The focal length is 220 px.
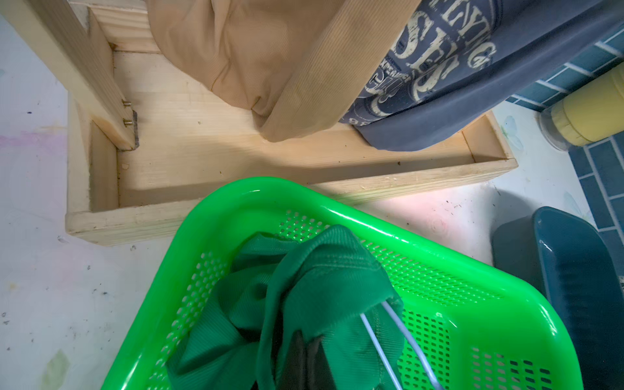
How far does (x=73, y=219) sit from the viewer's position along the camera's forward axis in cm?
16.7

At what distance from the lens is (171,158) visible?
0.814ft

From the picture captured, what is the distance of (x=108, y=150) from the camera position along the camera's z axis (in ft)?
0.707

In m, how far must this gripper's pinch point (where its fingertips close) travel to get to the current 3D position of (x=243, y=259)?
0.133

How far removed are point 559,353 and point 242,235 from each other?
31.7 centimetres

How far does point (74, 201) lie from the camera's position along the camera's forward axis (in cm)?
17.1

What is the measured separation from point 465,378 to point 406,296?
0.113 meters

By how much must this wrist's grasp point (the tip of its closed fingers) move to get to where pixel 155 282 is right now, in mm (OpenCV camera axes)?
(-90, -9, 37)

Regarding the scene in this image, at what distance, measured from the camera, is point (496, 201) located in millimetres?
389

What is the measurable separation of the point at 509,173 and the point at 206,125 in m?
0.542

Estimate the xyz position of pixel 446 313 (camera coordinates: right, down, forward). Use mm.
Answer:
(182, 125, 281)

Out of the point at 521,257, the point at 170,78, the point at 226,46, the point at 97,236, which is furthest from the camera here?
the point at 521,257

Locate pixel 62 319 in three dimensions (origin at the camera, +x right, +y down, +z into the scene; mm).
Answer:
(-209, 88, 187)

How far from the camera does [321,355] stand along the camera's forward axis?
7.5cm

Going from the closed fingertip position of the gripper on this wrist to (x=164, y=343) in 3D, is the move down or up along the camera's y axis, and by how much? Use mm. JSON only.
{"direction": "down", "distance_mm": 27}

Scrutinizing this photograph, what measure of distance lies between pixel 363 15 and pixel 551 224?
431mm

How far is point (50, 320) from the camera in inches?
7.29

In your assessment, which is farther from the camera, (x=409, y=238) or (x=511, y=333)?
(x=511, y=333)

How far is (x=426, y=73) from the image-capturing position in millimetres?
213

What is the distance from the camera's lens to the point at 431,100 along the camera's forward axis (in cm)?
23.3

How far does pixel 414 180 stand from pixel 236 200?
225mm

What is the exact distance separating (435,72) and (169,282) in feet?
0.887

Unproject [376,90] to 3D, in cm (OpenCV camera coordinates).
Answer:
(8.0, -12.4, 24.5)

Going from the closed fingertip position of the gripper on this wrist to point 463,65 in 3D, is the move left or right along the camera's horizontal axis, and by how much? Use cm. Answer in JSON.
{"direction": "right", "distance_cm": 13.5}

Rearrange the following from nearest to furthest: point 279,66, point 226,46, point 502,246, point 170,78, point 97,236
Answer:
1. point 97,236
2. point 279,66
3. point 226,46
4. point 170,78
5. point 502,246
